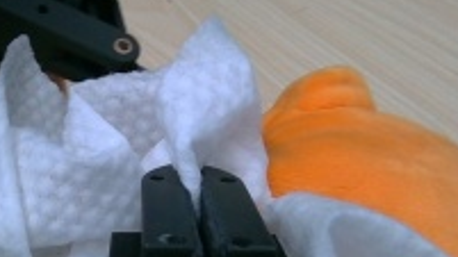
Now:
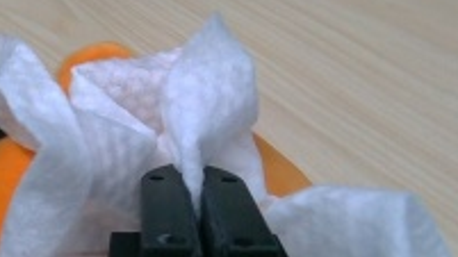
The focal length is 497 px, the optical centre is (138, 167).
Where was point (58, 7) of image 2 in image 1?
[188, 28]
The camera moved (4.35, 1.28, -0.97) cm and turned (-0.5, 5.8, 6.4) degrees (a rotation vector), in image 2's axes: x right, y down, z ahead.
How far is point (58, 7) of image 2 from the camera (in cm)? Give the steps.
Match in image 1: (188, 28)
Lens distortion: small
Without the rotation = (188, 28) rotated by (0.5, -5.8, -6.4) degrees = (122, 22)
Shift in x = 122 − 58 = 64 px
Pixels from centre = 122 − 138 = -16 px
Depth = (focal length × move right − pixels from centre × move ahead) ÷ shift = (497 × 4.35 − (-16) × (-0.97)) ÷ 64 = (2161.95 − 15.52) ÷ 64 = 2146.43 ÷ 64 = 33.5 cm
